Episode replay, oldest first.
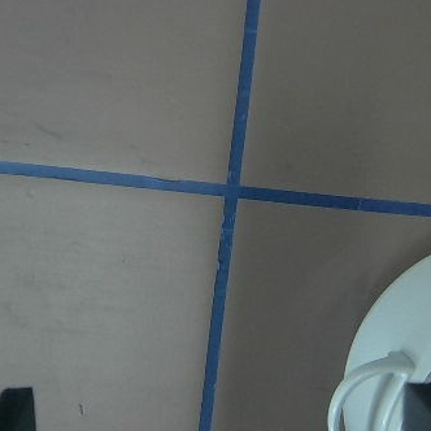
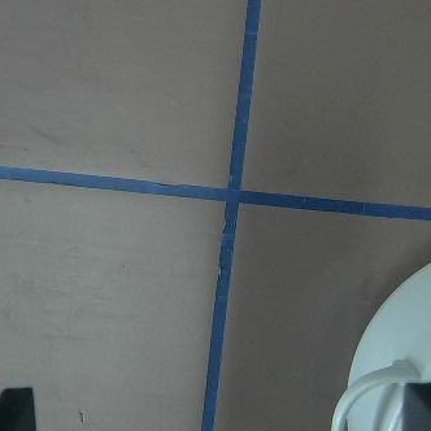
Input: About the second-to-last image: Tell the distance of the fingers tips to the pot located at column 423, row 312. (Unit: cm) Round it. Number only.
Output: 26
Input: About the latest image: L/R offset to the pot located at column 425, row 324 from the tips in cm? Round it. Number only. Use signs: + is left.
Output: -15
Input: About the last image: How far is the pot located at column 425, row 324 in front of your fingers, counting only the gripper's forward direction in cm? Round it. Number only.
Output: 20
